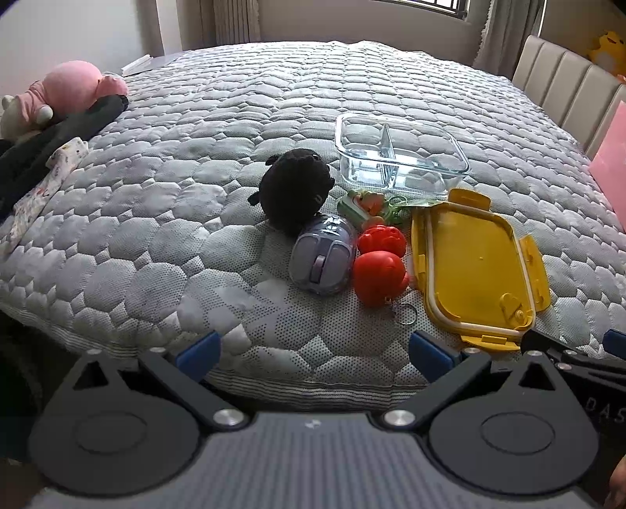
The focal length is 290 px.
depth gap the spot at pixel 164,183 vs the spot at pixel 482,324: 13.0 centimetres
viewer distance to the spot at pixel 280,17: 155.2 centimetres
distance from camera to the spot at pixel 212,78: 73.0 centimetres
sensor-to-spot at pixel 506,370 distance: 7.7 centimetres
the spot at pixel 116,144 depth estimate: 48.6 centimetres
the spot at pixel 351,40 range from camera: 163.8 centimetres
